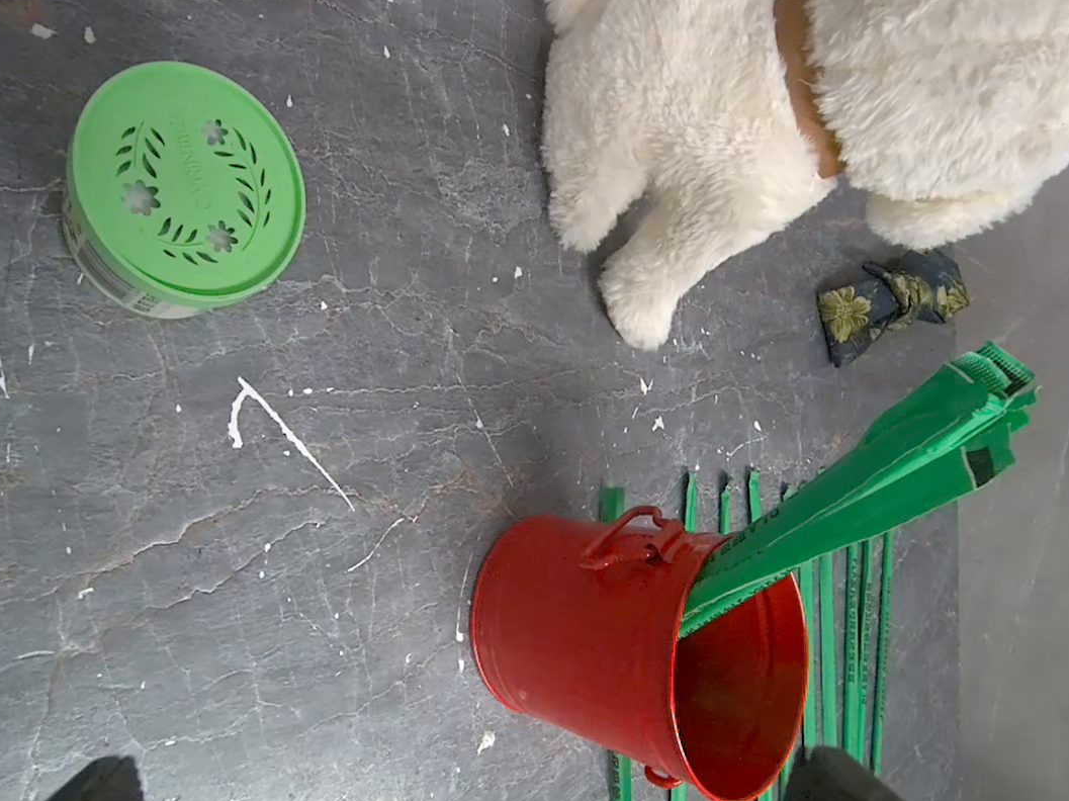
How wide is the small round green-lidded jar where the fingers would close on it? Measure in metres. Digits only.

0.068

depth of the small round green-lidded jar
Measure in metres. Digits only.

0.202

